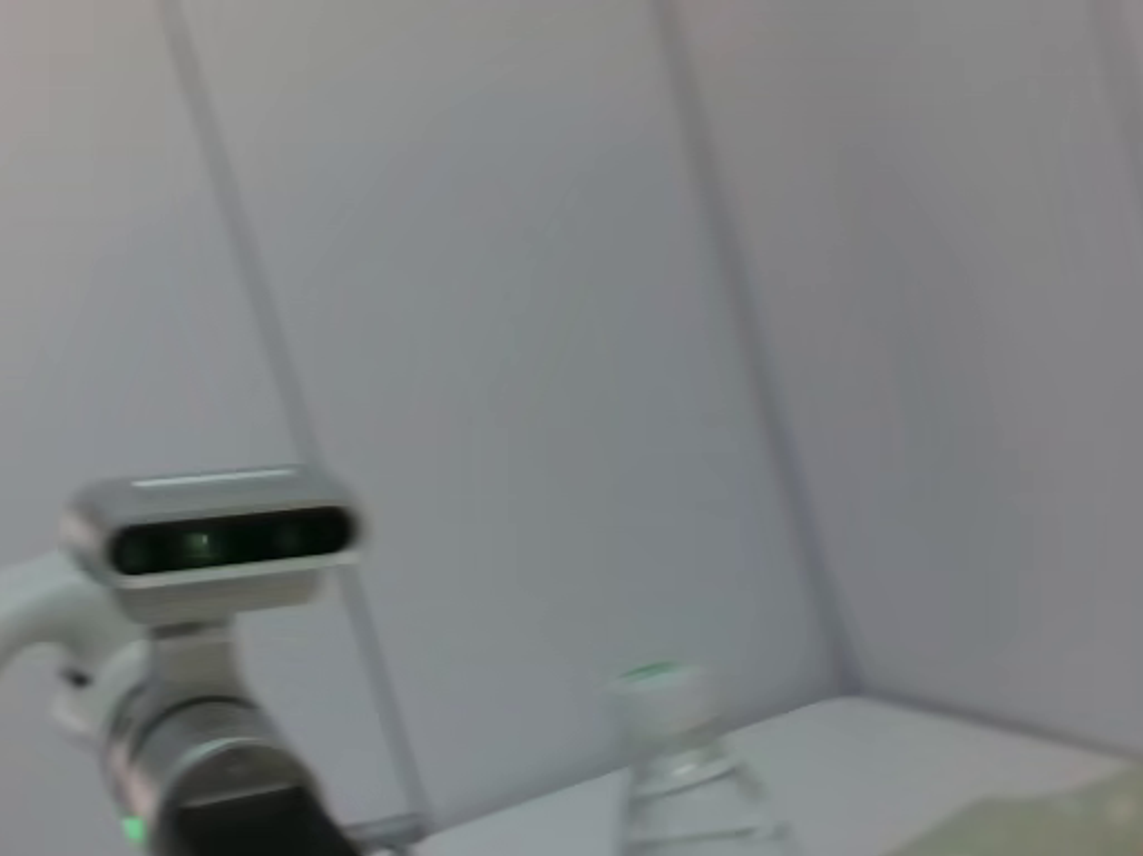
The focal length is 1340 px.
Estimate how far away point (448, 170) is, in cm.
92.3
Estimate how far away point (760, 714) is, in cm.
99.9
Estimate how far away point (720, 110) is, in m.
0.93
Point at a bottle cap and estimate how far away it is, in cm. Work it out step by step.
Pixel: (669, 701)
Edges: (656, 662), (681, 736)
Size in the image = √((681 - 656)² + (736 - 662)²) = 78 px
Real size ≈ 2.5 cm
Distance = focal length × real size / size in the image = 1340 × 2.5 / 78 = 42.9 cm
